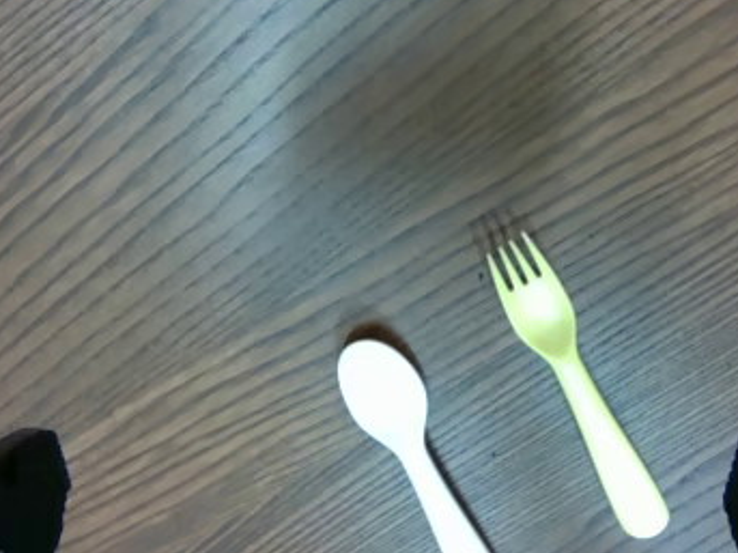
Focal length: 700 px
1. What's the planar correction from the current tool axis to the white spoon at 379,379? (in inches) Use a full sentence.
To center the white spoon at 379,379 on the tool axis, the gripper moves 0.1 inches left and 4.4 inches down.
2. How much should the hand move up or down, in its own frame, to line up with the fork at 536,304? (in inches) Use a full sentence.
The gripper's vertical error to the fork at 536,304, expressed in its own frame, is 3.1 inches down.
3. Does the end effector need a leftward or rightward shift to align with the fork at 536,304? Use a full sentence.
To line up with the fork at 536,304, the gripper must shift right.
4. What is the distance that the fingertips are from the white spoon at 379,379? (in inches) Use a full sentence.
From the end effector fingertips to the white spoon at 379,379 it is 7.9 inches.
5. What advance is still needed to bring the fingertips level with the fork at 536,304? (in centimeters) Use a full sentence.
Counting only the direction the gripper points, the fork at 536,304 is ahead of the jaw tips by 17.0 centimeters.
